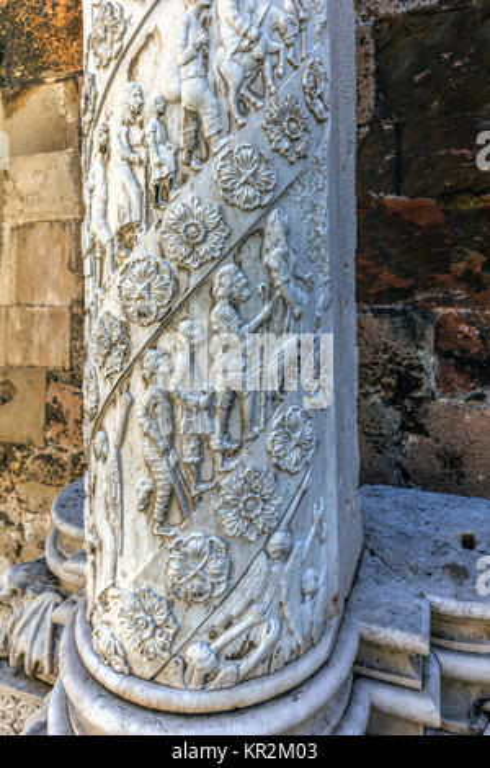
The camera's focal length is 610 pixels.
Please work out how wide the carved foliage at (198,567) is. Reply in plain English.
In reality, the carved foliage at (198,567) is 12.0 cm wide.
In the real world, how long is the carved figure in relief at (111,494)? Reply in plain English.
Lengthwise, the carved figure in relief at (111,494) comes in at around 36.3 cm.
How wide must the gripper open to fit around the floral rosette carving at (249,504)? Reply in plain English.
The real width of the floral rosette carving at (249,504) is roughly 12.1 cm.
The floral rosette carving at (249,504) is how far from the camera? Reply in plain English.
The floral rosette carving at (249,504) appears at a camera distance of 105.4 cm.
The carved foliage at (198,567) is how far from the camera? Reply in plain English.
Along the camera's viewing axis, the carved foliage at (198,567) is 104.6 cm out.
